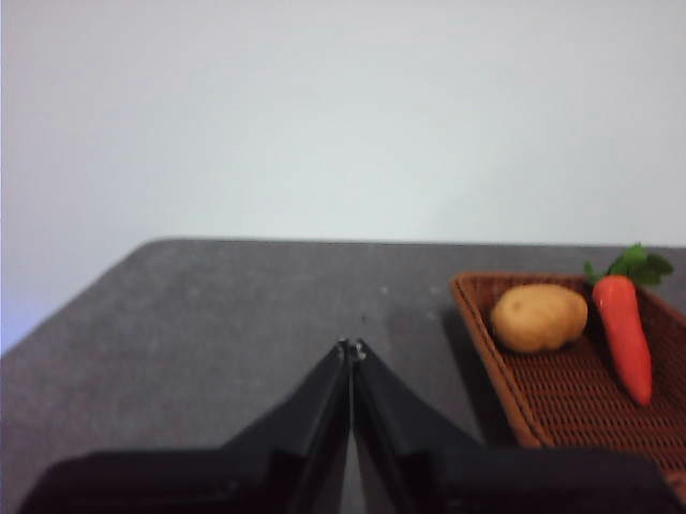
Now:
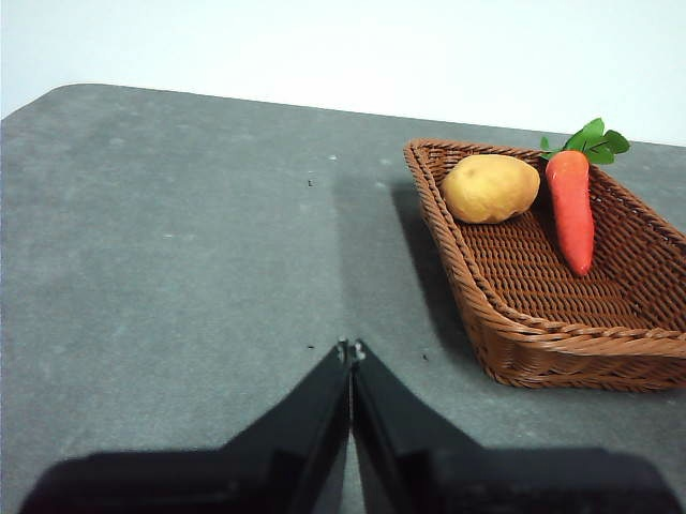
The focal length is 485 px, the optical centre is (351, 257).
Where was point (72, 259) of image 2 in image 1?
[153, 411]
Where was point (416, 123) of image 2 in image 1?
[462, 250]
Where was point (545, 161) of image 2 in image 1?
[590, 287]
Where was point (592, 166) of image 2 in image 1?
[639, 289]
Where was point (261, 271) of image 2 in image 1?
hidden
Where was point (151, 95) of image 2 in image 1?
[222, 245]
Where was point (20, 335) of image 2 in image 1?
hidden
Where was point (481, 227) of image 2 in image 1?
[535, 357]
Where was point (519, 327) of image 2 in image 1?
hidden
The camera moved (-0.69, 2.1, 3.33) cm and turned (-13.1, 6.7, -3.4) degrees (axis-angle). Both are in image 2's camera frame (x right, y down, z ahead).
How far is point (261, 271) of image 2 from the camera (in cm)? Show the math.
Match in image 1: hidden, so can't triangulate
Depth ≈ 36.7 cm
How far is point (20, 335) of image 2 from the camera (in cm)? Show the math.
Match in image 1: hidden, so can't triangulate
Depth ≈ 28.2 cm
